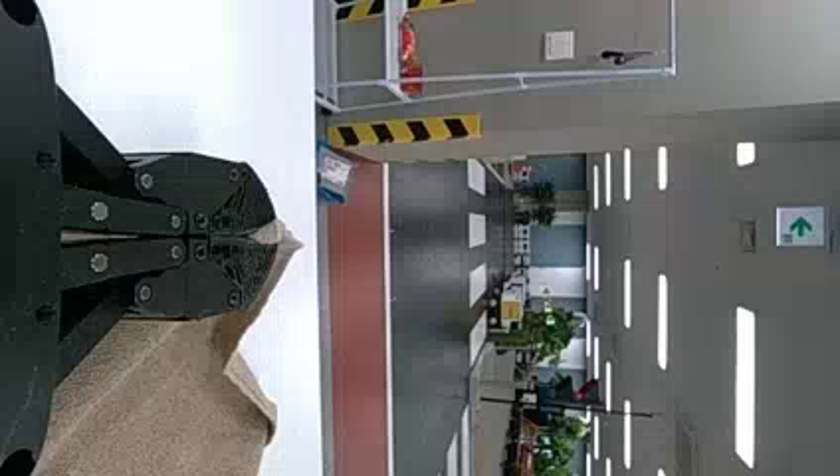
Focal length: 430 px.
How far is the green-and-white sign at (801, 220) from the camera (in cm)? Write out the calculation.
Real size ≈ 21.7 cm
Endpoints: (801, 207), (801, 244)
Apparent size = 244 − 207 = 37 px
Depth = focal length × real size ÷ apparent size = 430 × 21.7 ÷ 37 = 252.2 cm
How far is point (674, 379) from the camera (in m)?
5.39
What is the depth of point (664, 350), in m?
5.66
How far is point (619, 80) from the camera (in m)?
1.82
